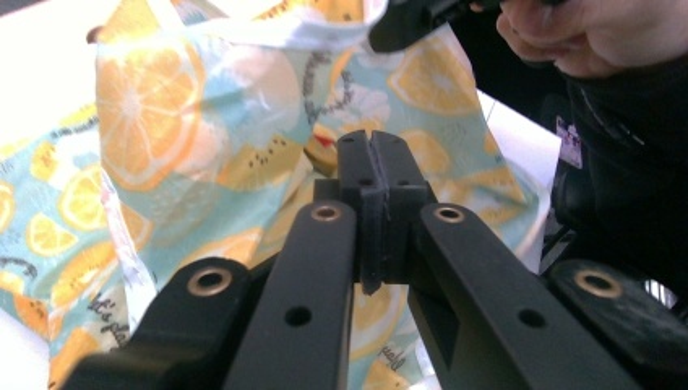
pixel (610, 173) behind pixel (544, 56) (depth) (cm) ... 9
depth of pixel (93, 130) (cm) ... 29
viewer distance to pixel (244, 288) (cm) ... 6
measured distance pixel (93, 130) to pixel (544, 56) (cm) ... 33
closer one (pixel (25, 247), pixel (164, 356)) ... pixel (164, 356)
depth reading for pixel (442, 18) (cm) ... 13
distance from pixel (442, 18) to pixel (244, 288) (cm) ... 12
distance pixel (610, 173) to pixel (164, 356) (cm) ... 35
